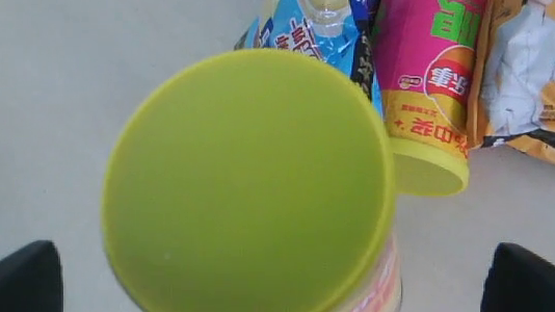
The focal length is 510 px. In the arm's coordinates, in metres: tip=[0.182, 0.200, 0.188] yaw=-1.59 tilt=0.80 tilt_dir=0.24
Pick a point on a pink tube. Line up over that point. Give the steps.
Pink tube: pixel (432, 27)
Spot straight below the gripper: (276, 276)
Offset right in the image ≈ 0.056 m
Offset up in the image ≈ 0.157 m
Image right, in the arm's axes = (cos(yaw), sin(yaw)) = (cos(-1.59), sin(-1.59)) = (-0.019, -1.000)
Image up, in the arm's axes = (-sin(yaw), cos(yaw)) = (1.000, -0.019)
Move = offset right × image right + offset up × image up = 0.056 × (-0.019, -1.000) + 0.157 × (1.000, -0.019) = (0.156, -0.059) m
Goal = tip + move = (0.182, 0.200) + (0.156, -0.059) = (0.338, 0.141) m
Length of the move = √(0.156² + (-0.059)²) = 0.167 m
Lined up already (within 0.02 m)? 0.167 ≥ 0.02, so no
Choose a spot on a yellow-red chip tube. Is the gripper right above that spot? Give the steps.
Yellow-red chip tube: pixel (248, 192)
Spot straight below the gripper: (276, 276)
Offset right in the image ≈ -0.002 m
Offset up in the image ≈ 0.016 m
Image right, in the arm's axes = (cos(yaw), sin(yaw)) = (cos(-1.59), sin(-1.59)) = (-0.019, -1.000)
Image up, in the arm's axes = (-sin(yaw), cos(yaw)) = (1.000, -0.019)
Move = offset right × image right + offset up × image up = -0.002 × (-0.019, -1.000) + 0.016 × (1.000, -0.019) = (0.016, 0.002) m
Goal = tip + move = (0.182, 0.200) + (0.016, 0.002) = (0.198, 0.202) m
Length of the move = √(0.016² + 0.002²) = 0.016 m
Lined up (within 0.02 m)? 0.016 < 0.02, so yes
